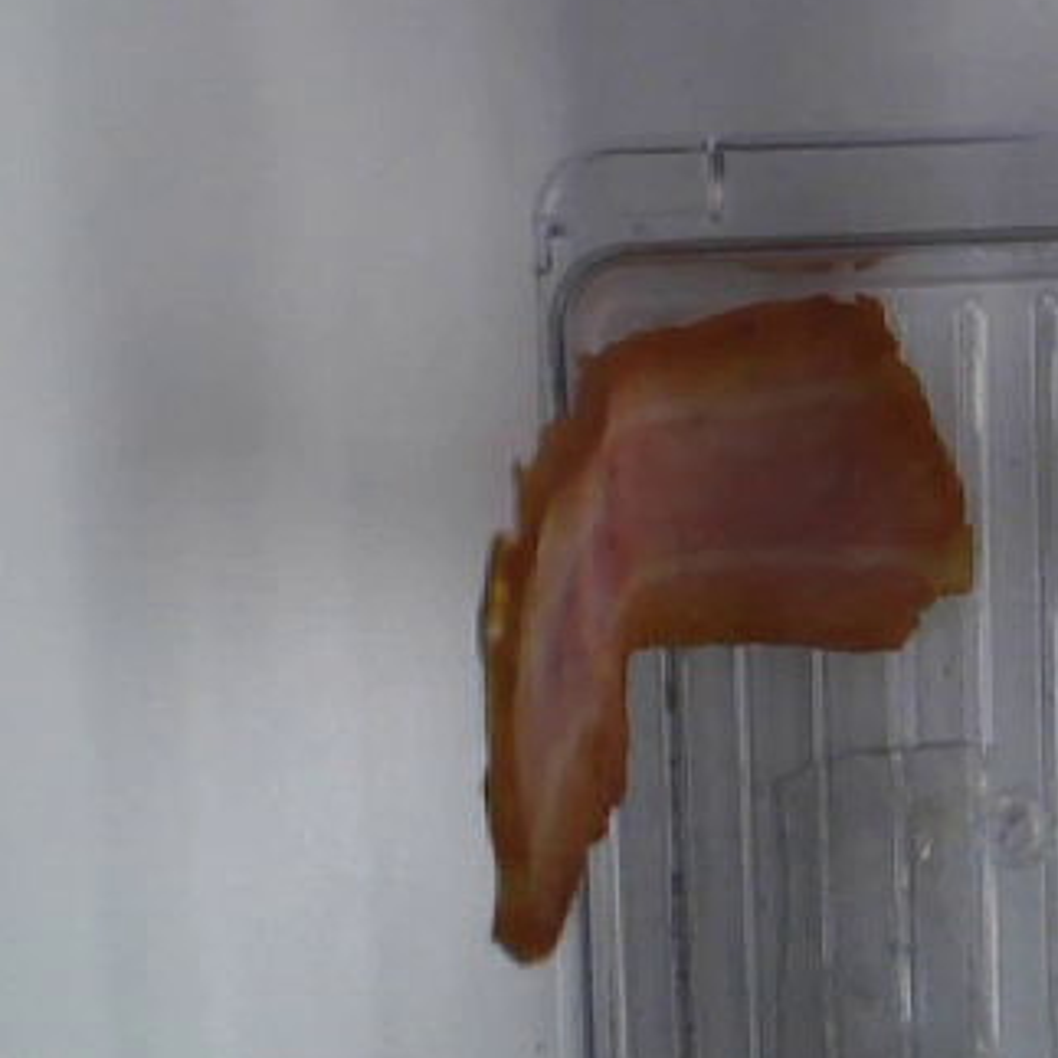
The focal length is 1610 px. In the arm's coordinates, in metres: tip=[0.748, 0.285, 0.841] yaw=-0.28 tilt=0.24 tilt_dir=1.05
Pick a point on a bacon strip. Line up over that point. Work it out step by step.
Bacon strip: pixel (722, 506)
Spot straight below the gripper: (590, 769)
Offset right in the picture ≈ 0.024 m
Offset up in the picture ≈ 0.011 m
Picture right, in the arm's axes = (cos(yaw), sin(yaw)) = (cos(-0.28), sin(-0.28)) = (0.961, -0.276)
Picture up, in the arm's axes = (-sin(yaw), cos(yaw)) = (0.276, 0.961)
Move = offset right × picture right + offset up × picture up = 0.024 × (0.961, -0.276) + 0.011 × (0.276, 0.961) = (0.026, 0.004) m
Target = tip + move = (0.748, 0.285) + (0.026, 0.004) = (0.774, 0.289) m
Length of the move = √(0.026² + 0.004²) = 0.026 m
Already lined up (within 0.02 m)? 0.026 ≥ 0.02, so no
